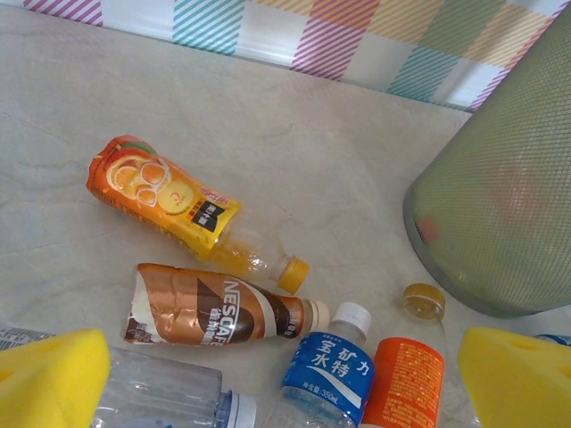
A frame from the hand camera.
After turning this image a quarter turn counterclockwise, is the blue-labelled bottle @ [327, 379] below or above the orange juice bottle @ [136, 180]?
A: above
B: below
A
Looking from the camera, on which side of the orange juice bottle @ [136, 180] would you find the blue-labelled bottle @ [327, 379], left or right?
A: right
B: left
A
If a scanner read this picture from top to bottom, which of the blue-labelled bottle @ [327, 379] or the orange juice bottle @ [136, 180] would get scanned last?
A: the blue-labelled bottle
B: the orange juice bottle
A
